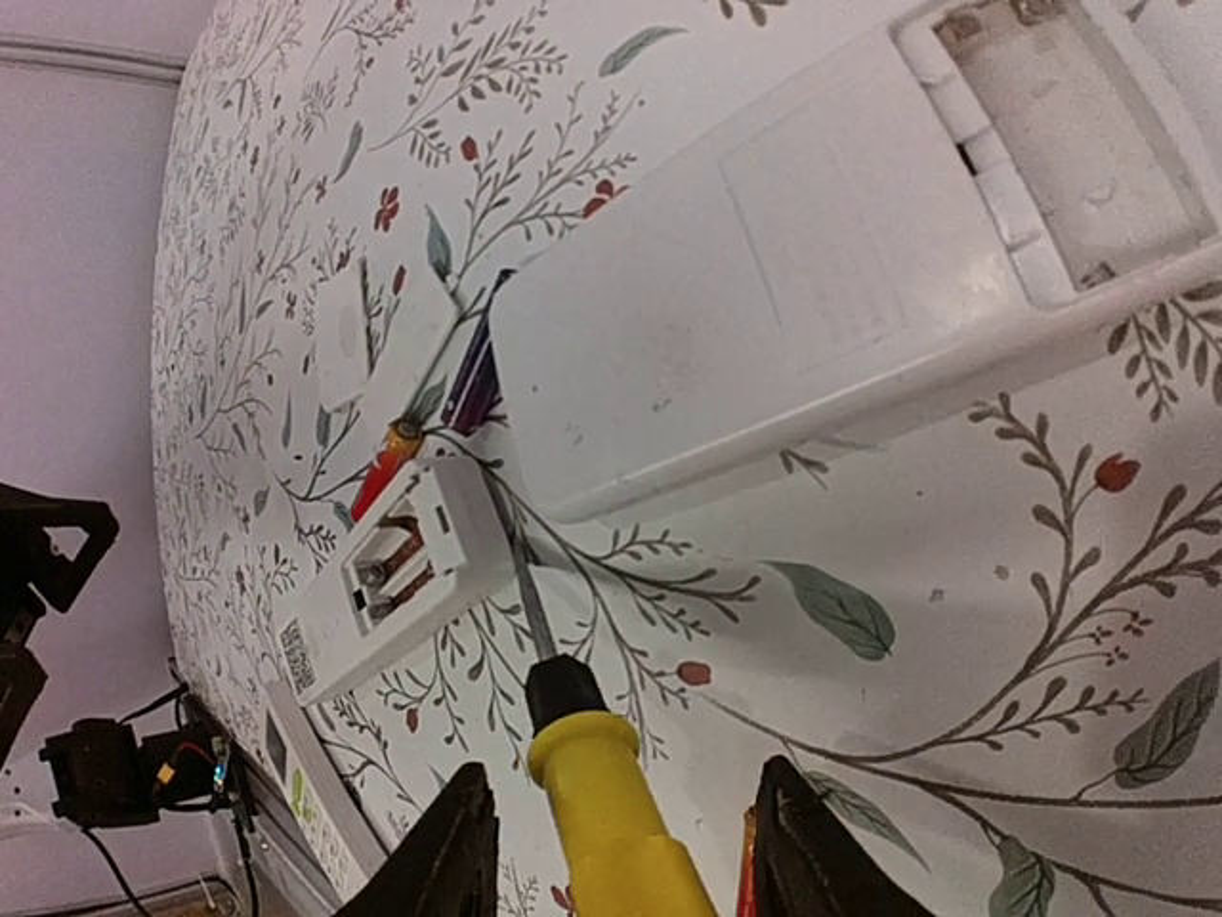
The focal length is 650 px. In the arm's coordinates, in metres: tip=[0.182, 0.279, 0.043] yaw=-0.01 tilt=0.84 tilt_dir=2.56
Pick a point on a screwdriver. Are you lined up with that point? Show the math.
Screwdriver: at (631, 870)
Where the gripper would land if it went straight down: (742, 718)
Offset right in the picture ≈ 0.018 m (measured parallel to the ground, though from here the point appears left of the landing spot)
Offset up in the picture ≈ 0.002 m
Picture right, in the arm's axes = (cos(yaw), sin(yaw)) = (cos(-0.01), sin(-0.01)) = (1.000, -0.010)
Picture up, in the arm's axes = (-sin(yaw), cos(yaw)) = (0.010, 1.000)
Move = offset right · picture right + offset up · picture up = 0.018 · (1.000, -0.010) + 0.002 · (0.010, 1.000) = (0.018, 0.002) m
Goal = tip + move = (0.182, 0.279) + (0.018, 0.002) = (0.200, 0.281) m
Distance to move = √(0.018² + 0.002²) = 0.018 m
Lined up (within 0.02 m)? 0.018 < 0.02, so yes
